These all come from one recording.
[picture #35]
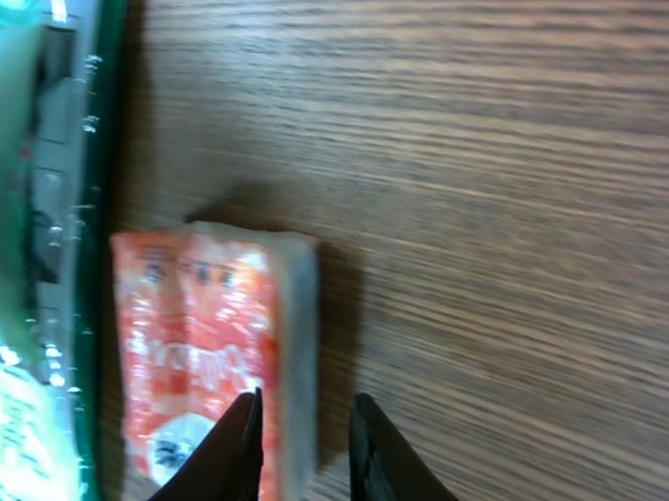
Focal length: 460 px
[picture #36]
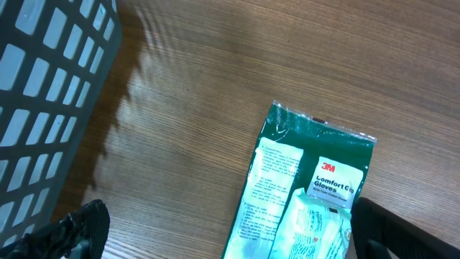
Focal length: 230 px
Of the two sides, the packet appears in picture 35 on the left.
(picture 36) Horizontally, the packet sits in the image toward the right.
